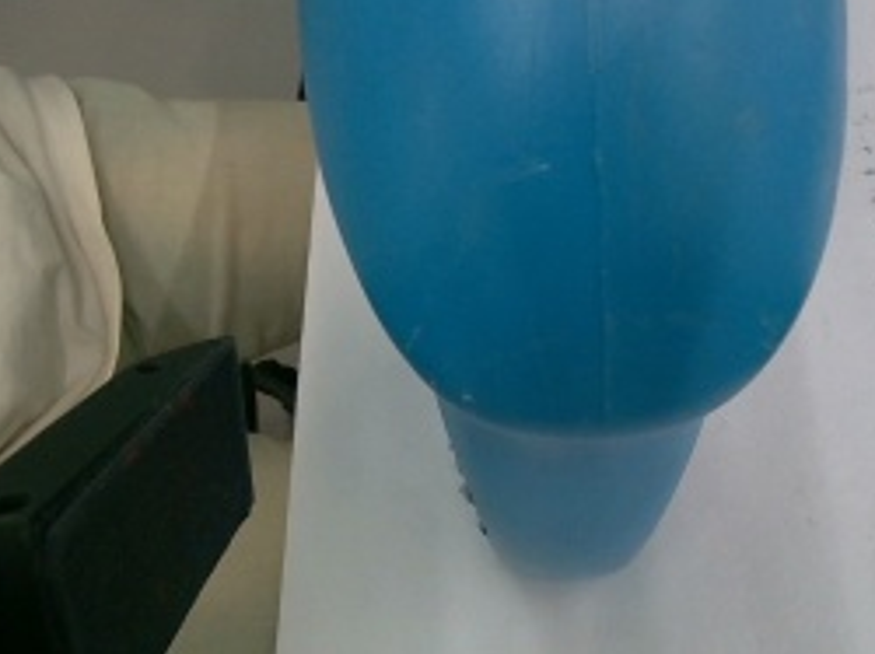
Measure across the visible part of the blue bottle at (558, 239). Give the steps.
Actual size ≈ 4.4 cm
Opposite edges: (344, 239), (824, 239)
Size in pixels = 824 − 344 = 480 px
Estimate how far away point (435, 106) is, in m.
0.061
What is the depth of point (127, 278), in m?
0.380
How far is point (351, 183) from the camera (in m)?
0.068
